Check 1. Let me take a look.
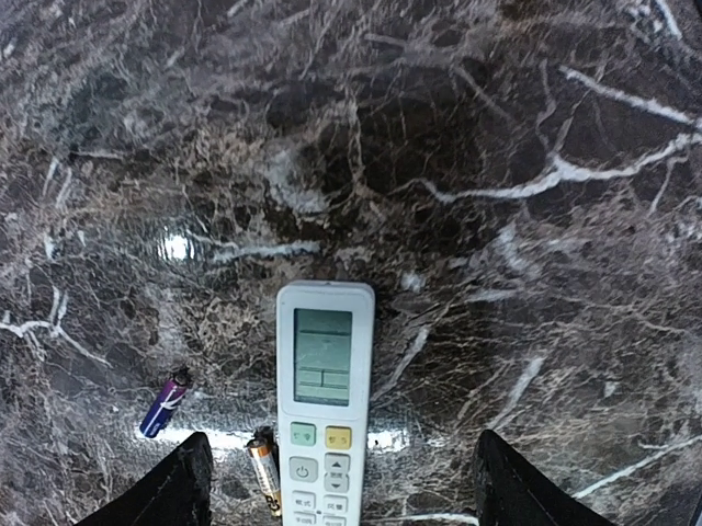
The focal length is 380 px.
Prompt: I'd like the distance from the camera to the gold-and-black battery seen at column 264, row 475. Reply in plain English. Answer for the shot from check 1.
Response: The camera sees the gold-and-black battery seen at column 264, row 475 at a depth of 15.6 centimeters.

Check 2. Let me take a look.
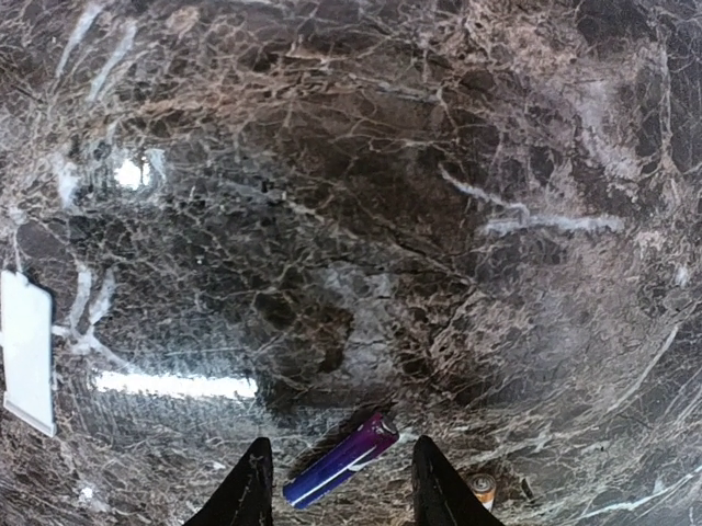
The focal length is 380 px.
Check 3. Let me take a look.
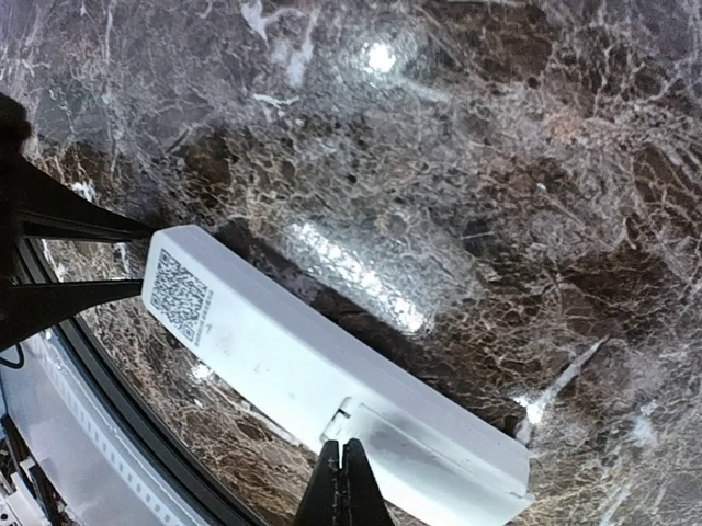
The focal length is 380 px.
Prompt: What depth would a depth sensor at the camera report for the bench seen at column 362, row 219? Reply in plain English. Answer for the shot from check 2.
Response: The z-distance from the camera to the bench seen at column 362, row 219 is 8.8 centimeters.

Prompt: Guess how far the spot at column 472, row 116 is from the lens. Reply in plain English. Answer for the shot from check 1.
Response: The distance between the lens and the spot at column 472, row 116 is 13.9 centimeters.

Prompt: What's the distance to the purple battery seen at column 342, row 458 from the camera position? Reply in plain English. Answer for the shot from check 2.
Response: The z-distance from the camera to the purple battery seen at column 342, row 458 is 9.8 centimeters.

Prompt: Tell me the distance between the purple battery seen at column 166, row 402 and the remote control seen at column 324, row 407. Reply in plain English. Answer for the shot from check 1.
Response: The direct distance between the purple battery seen at column 166, row 402 and the remote control seen at column 324, row 407 works out to 8.0 centimeters.

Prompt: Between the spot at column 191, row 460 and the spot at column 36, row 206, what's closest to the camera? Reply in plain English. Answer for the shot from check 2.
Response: Of the spot at column 191, row 460 and the spot at column 36, row 206, nearest the camera position is the spot at column 36, row 206.

